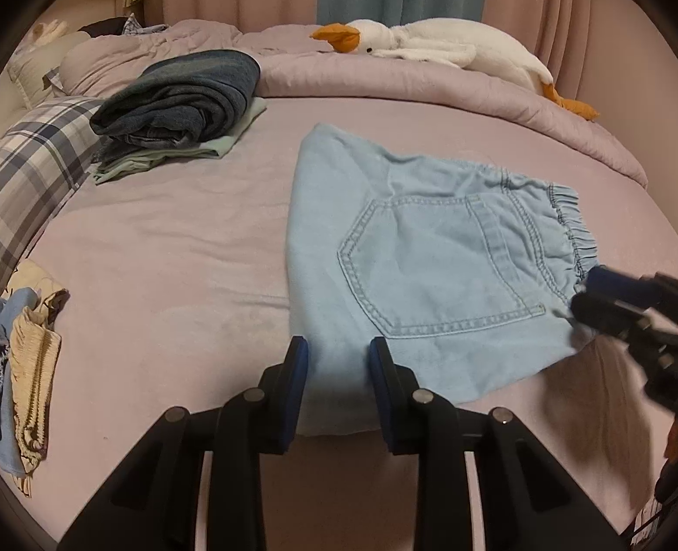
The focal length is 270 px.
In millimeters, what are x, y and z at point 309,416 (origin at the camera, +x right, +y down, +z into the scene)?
(-13, 63, 108)

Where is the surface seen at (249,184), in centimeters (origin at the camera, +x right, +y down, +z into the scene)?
(-8.3, -8.5, 22.8)

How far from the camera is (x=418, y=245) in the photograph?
0.540ft

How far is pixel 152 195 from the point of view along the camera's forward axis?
22.4 cm

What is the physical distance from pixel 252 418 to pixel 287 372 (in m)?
0.023

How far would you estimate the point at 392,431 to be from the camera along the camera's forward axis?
6.5 centimetres

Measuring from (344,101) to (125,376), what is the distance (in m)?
0.466

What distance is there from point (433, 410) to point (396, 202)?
153mm

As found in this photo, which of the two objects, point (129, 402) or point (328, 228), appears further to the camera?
point (328, 228)

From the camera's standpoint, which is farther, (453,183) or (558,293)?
(453,183)

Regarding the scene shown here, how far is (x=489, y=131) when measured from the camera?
13.50 inches

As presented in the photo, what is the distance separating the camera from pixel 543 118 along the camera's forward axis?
36.9 cm

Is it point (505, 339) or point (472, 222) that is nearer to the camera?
point (505, 339)

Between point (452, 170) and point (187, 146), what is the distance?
278 mm

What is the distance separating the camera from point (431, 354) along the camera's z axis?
0.124 m

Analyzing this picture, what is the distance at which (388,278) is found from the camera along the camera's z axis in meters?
0.152

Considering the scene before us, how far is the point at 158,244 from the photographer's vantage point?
178mm

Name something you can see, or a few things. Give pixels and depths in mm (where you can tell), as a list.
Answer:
- white goose plush (437,45)
- rolled duvet (429,94): 381 mm
- pink bed sheet (167,264): 166 mm
- plaid pillow (32,176)
